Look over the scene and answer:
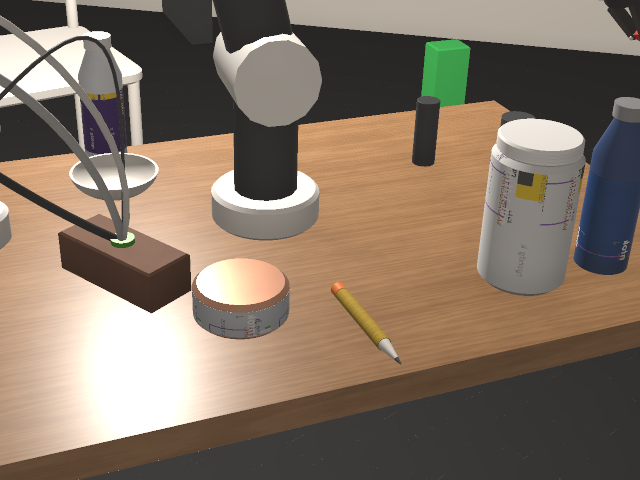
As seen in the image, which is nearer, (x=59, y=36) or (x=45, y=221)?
(x=45, y=221)

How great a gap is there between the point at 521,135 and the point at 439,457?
1.10 meters

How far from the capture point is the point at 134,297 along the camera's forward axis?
86.9 cm

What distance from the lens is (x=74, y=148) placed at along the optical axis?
30.02 inches

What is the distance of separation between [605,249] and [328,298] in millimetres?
271

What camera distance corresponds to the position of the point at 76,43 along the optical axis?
8.112 feet

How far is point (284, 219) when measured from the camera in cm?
97.5

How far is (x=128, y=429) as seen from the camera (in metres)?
0.73

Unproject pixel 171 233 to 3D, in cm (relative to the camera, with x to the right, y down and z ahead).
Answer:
(-15.1, -0.7, 99.3)

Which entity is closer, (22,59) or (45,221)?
(45,221)

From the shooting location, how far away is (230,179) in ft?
3.37

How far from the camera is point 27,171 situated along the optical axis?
3.637ft

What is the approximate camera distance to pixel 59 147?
3027 mm

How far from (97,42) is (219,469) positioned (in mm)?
1198

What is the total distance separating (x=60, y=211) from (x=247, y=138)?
0.20 metres

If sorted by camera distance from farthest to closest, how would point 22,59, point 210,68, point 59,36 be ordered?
point 210,68 > point 59,36 > point 22,59

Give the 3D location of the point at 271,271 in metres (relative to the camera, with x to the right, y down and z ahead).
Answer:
(-0.043, 0.028, 0.867)
